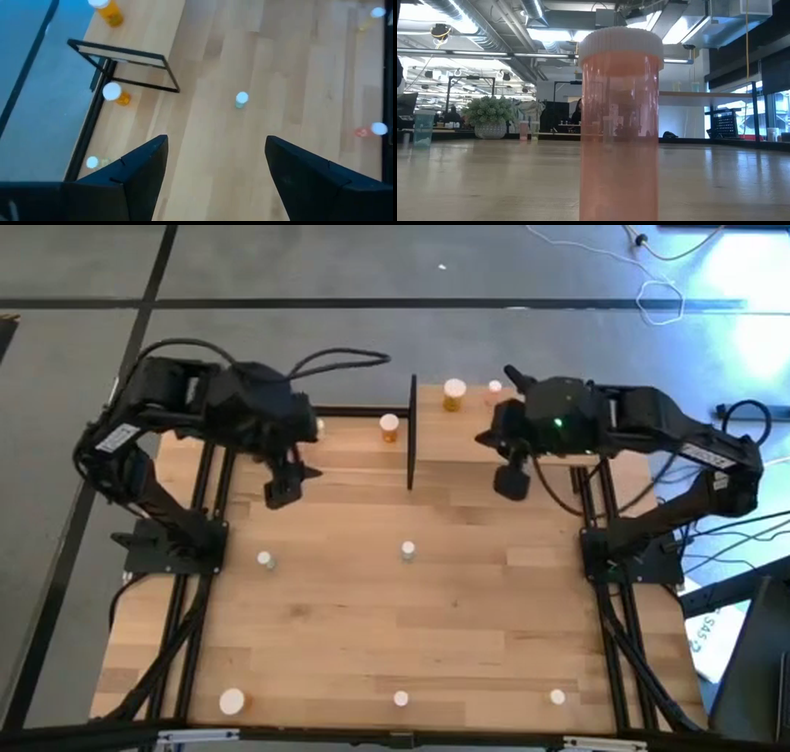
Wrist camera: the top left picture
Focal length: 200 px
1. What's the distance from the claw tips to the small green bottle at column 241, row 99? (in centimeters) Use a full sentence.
The gap from the gripper tips to the small green bottle at column 241, row 99 is around 36.4 centimeters.
